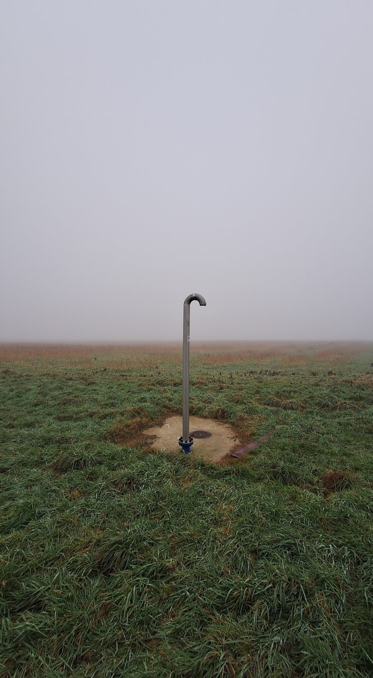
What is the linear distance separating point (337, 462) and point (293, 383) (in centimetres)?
683

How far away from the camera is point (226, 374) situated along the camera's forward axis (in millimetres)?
14359

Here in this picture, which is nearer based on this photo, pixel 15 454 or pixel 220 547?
pixel 220 547

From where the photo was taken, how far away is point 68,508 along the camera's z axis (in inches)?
136

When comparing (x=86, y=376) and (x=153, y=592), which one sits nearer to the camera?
(x=153, y=592)

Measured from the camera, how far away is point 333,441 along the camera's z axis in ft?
18.5

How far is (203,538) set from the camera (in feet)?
9.43

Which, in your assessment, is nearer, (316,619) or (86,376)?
(316,619)

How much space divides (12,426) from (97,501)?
14.8 feet

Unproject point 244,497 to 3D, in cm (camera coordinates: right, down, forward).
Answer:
(77, 209, 362)

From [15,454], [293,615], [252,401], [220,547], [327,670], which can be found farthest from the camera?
[252,401]

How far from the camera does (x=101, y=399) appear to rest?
8.93 m

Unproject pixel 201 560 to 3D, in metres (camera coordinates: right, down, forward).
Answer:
(0.15, 2.10, 2.60)

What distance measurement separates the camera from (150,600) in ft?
7.45

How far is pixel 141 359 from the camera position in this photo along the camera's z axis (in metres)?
21.7

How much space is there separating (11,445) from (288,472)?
17.3 ft

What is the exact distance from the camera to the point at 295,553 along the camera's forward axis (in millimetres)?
2691

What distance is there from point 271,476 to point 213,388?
20.0 feet

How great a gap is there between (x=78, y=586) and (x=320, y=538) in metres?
2.38

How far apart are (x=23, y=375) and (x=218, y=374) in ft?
32.0

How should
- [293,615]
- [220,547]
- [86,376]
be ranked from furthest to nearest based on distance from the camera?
[86,376] → [220,547] → [293,615]

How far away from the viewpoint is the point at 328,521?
3127 millimetres

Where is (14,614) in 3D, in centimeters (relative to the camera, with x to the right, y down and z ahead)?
(-138, 222, 220)
